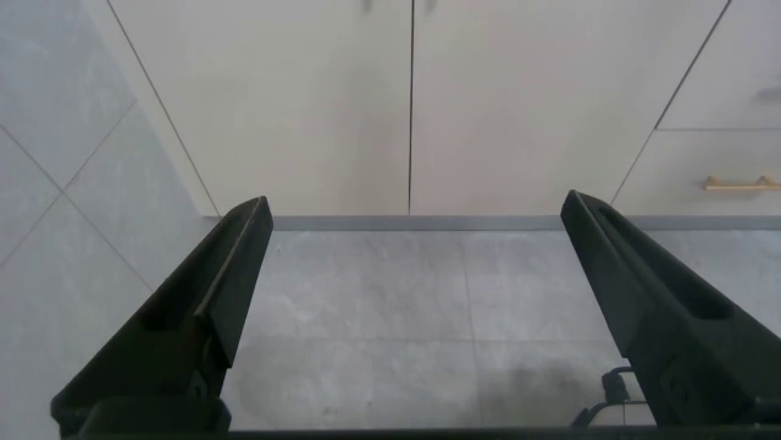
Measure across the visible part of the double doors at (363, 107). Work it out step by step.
Actual size ≈ 84.7 cm
Edge pixels: (165, 107), (663, 107)
Apparent size = 663 - 165 = 498 px
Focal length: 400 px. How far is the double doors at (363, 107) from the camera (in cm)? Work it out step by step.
Depth = focal length × actual size / apparent size = 400 × 84.7 / 498 = 68.0 cm
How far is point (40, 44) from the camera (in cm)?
47.8
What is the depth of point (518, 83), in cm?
63.4
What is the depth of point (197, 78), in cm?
63.0
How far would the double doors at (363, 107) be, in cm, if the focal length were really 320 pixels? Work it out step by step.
Depth = focal length × actual size / apparent size = 320 × 84.7 / 498 = 54.4 cm
